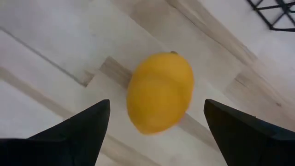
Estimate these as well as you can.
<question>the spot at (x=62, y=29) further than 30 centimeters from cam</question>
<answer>No.</answer>
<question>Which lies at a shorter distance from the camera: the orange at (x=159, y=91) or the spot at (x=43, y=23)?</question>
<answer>The orange at (x=159, y=91).</answer>
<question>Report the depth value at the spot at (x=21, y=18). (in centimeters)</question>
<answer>Around 14.6 centimeters.</answer>
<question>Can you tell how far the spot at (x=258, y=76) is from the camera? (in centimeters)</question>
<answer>Around 17.4 centimeters.</answer>
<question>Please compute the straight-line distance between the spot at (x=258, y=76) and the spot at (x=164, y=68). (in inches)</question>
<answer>Around 5.2 inches.</answer>
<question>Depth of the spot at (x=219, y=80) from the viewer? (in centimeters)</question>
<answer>Around 17.2 centimeters.</answer>
